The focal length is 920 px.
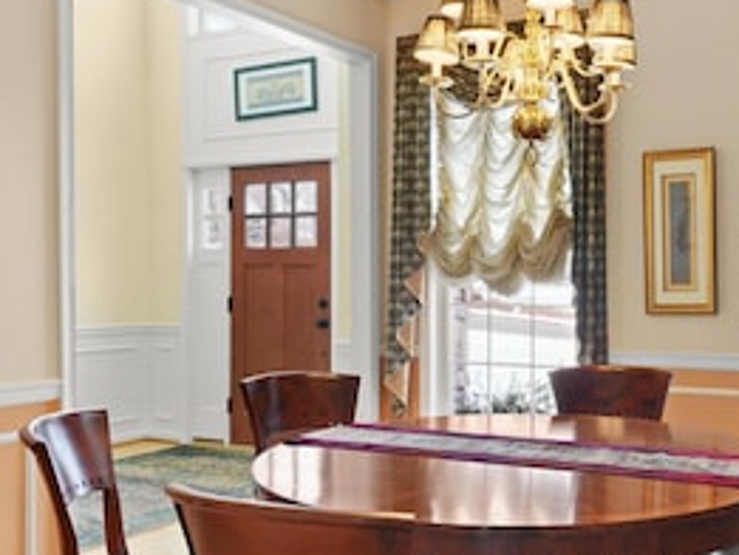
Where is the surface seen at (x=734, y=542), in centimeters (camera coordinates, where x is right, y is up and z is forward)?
(76, -55, 181)

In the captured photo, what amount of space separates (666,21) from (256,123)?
3.39 m

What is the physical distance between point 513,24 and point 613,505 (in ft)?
10.7

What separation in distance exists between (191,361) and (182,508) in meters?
5.78

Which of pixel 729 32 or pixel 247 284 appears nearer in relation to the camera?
pixel 729 32

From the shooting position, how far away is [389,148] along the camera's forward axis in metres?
5.22

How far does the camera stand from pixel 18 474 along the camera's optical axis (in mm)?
3480

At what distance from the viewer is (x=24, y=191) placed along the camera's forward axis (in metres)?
3.52

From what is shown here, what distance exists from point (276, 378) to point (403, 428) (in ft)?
1.96

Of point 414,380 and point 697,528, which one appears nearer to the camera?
point 697,528

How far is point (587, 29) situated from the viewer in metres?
2.49

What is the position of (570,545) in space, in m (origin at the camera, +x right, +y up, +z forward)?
(0.37, -0.50, 1.67)

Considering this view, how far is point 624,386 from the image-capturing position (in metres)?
3.41

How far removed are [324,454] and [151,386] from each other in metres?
5.19

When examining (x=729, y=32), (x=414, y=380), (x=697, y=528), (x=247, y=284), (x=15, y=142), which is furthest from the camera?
(x=247, y=284)

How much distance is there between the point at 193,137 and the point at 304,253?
4.40 ft

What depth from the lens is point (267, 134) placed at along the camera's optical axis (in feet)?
22.3

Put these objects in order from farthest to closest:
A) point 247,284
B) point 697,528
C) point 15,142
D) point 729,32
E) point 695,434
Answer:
point 247,284, point 729,32, point 15,142, point 695,434, point 697,528

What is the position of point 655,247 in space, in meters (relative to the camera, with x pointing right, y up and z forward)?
(1.38, 0.15, 4.29)

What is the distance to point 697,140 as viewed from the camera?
420 centimetres

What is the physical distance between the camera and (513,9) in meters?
4.81

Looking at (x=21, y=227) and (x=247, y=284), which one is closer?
(x=21, y=227)

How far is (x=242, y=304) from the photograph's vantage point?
7.01 metres
